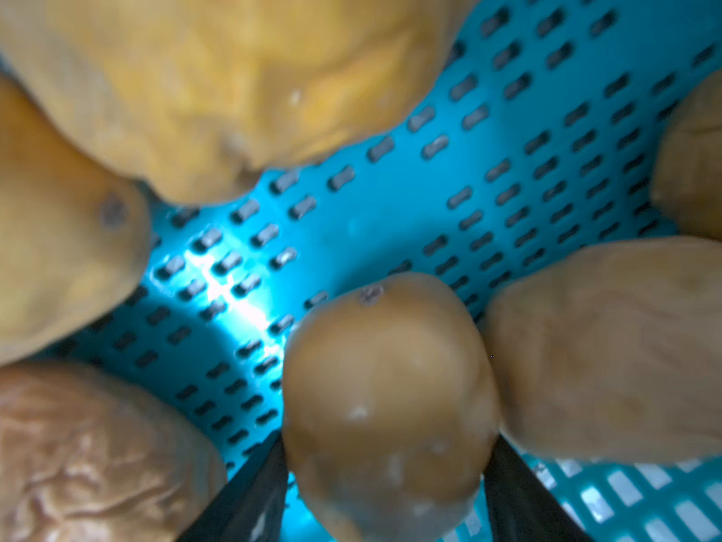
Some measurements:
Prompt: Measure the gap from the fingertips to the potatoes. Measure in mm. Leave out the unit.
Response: 34

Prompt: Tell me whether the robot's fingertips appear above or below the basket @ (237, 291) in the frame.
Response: Below.

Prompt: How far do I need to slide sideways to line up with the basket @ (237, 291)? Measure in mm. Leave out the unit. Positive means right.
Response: -52

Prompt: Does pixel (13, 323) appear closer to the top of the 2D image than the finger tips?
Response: Yes.

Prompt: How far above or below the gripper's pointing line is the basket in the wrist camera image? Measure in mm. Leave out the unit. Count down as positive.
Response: -38

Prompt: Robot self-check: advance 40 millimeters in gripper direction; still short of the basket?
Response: No.

